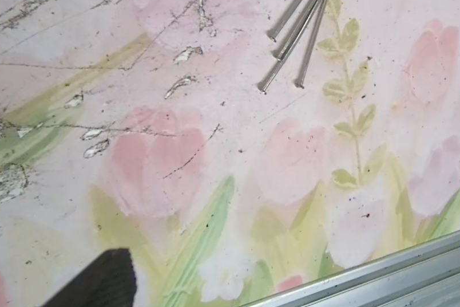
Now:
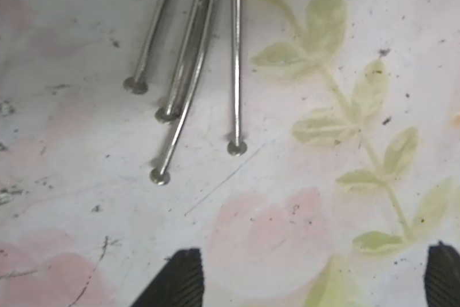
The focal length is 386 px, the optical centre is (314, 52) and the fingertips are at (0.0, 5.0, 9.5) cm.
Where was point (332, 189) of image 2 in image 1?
[331, 131]
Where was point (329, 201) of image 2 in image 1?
[327, 138]
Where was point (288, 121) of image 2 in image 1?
[322, 81]
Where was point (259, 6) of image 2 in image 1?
[327, 19]
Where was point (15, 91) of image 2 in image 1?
[221, 26]
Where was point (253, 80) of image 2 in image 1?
[314, 54]
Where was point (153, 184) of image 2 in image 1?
[254, 97]
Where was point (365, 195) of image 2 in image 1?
[345, 141]
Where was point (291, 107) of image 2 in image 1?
[325, 74]
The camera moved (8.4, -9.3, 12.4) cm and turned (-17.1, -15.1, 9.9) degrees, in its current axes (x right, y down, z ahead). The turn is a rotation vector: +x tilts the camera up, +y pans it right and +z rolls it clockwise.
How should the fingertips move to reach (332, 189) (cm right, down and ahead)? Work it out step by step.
Same point in image 1: (331, 131)
Lens distortion: small
Corrected for the turn = (331, 131) rotated by (17.1, 15.1, -9.9) degrees = (440, 2)
Shift in y = 2 − 189 = -187 px
Pixels from centre = 2 − 52 = -50 px
Depth = (focal length × move down − pixels from centre × move ahead) / shift = (386 × (-9.3) − (-50) × 12.4) / (-187) = (-3589.8 − (-620)) / (-187) = -2969.8 / (-187) = 15.9 cm
Right of the camera ≈ 0.8 cm
Down from the camera ≈ 5.3 cm
Offset = (right, down, depth) − fingertips = (0.8, 5.3, 15.9) − (0.0, 5.0, 9.5) = (0.8, 0.3, 6.4) cm
If I closed now, would that point be between the fingertips? no
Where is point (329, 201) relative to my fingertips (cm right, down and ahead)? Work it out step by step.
Same point in image 1: (327, 138)
Lens distortion: small
Corrected for the turn = (327, 138) rotated by (17.1, 15.1, -9.9) degrees = (436, 10)
Shift in y = 10 − 201 = -191 px
Pixels from centre = 10 − 52 = -42 px
Depth = (focal length × move down − pixels from centre × move ahead) / shift = (386 × (-9.3) − (-42) × 12.4) / (-191) = (-3589.8 − (-520.8)) / (-191) = -3069 / (-191) = 16.1 cm
Right of the camera ≈ 0.6 cm
Down from the camera ≈ 5.8 cm
Offset = (right, down, depth) − fingertips = (0.6, 5.8, 16.1) − (0.0, 5.0, 9.5) = (0.6, 0.8, 6.6) cm
If I closed now, would that point be between the fingertips? no
